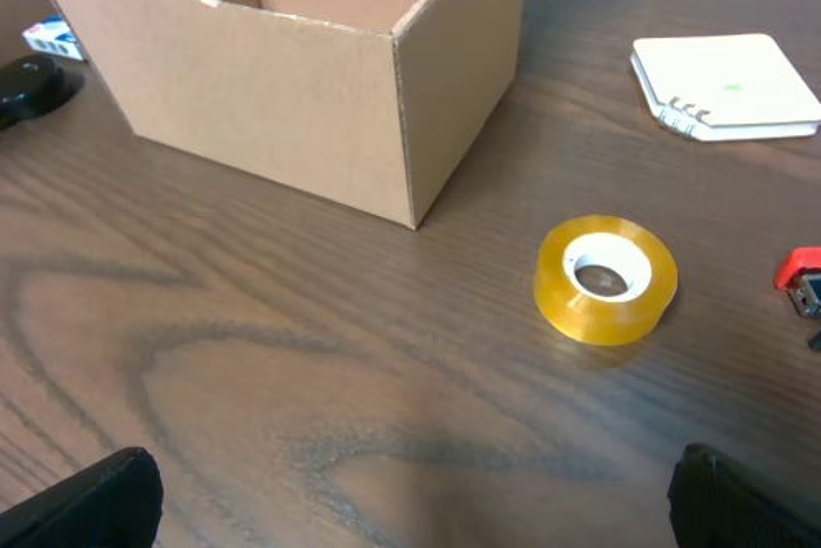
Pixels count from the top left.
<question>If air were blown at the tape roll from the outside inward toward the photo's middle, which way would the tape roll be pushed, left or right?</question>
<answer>left</answer>
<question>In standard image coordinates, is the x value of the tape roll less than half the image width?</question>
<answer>no</answer>
